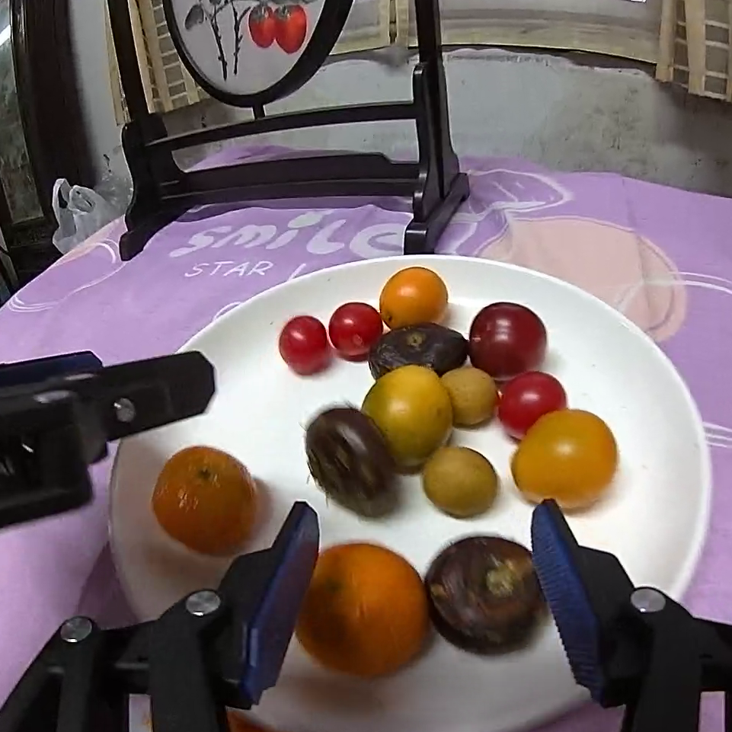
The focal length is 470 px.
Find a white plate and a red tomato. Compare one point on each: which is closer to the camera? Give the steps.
White plate: pixel (453, 697), depth: about 12.1 cm
Red tomato: pixel (533, 394), depth: about 19.2 cm
Compare the depths: 12.1 < 19.2
Closer: white plate
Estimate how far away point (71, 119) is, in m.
0.976
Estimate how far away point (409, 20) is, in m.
0.739
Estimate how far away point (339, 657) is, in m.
0.123
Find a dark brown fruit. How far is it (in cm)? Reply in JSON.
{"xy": [482, 587], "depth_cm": 13.7}
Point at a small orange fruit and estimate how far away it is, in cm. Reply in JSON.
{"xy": [203, 501], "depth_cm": 15.6}
